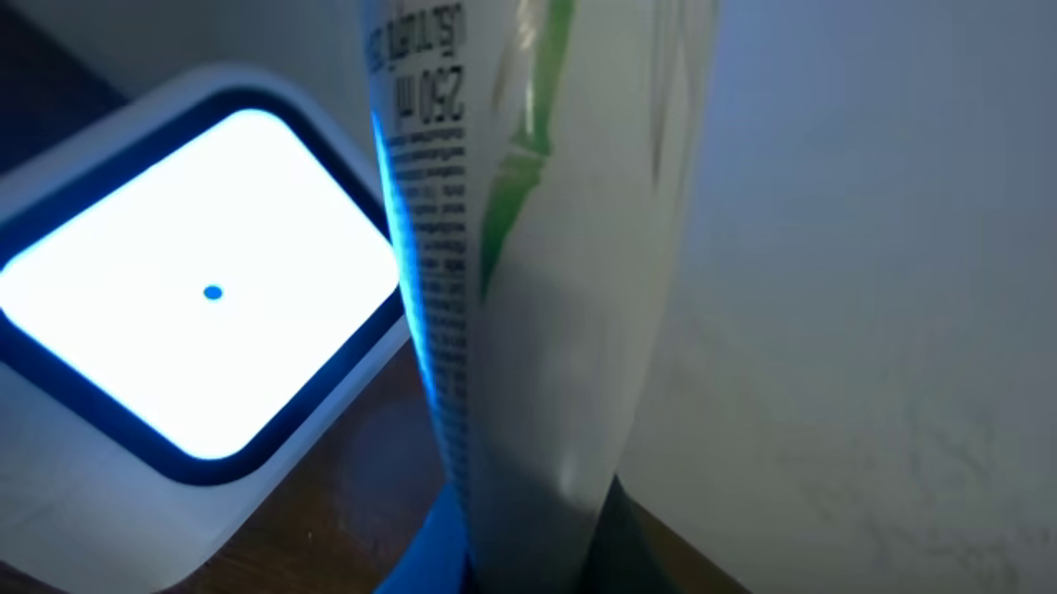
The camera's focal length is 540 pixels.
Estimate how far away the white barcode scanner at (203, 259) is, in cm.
13.5
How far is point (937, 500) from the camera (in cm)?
29.4
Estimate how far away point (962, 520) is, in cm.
30.3
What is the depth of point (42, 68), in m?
0.185
